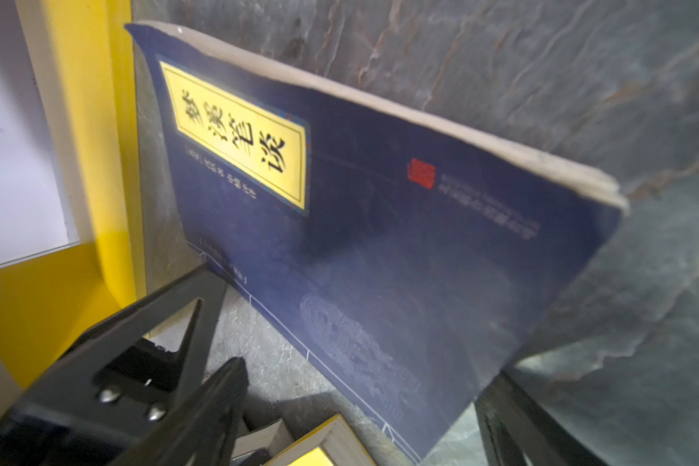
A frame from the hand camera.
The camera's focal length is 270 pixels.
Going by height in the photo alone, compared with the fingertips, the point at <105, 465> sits lower.
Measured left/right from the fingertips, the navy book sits 1.5 cm right.
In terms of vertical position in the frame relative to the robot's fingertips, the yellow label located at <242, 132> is further up.
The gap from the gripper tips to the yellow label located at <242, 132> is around 9.5 cm.
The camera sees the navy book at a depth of 8.1 cm.
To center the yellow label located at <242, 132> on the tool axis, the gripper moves 4.4 cm left and 6.9 cm up.
